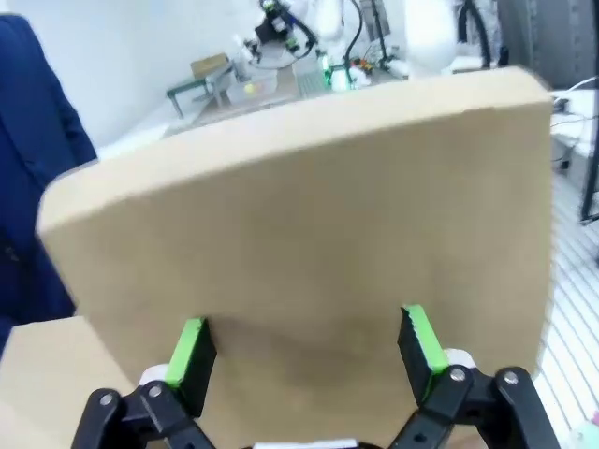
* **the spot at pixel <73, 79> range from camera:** 1.935 m.
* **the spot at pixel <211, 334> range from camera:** 0.128 m.
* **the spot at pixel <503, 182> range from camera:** 0.108 m.
